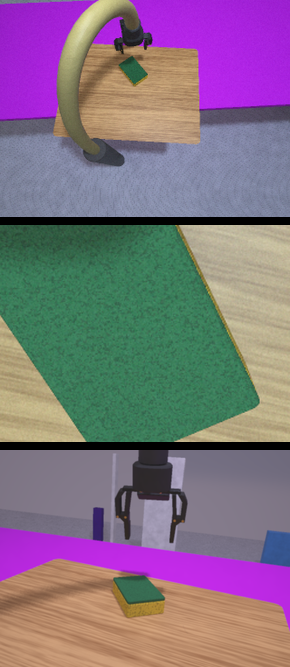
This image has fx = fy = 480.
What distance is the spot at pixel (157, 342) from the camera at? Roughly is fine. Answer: Approx. 184 millimetres.
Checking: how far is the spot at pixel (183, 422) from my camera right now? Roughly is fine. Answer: Approx. 200 millimetres.
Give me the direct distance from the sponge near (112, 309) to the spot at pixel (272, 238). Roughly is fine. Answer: Approx. 76 millimetres.
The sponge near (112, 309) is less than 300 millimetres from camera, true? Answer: Yep.
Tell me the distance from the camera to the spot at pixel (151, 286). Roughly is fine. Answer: Approx. 174 millimetres.
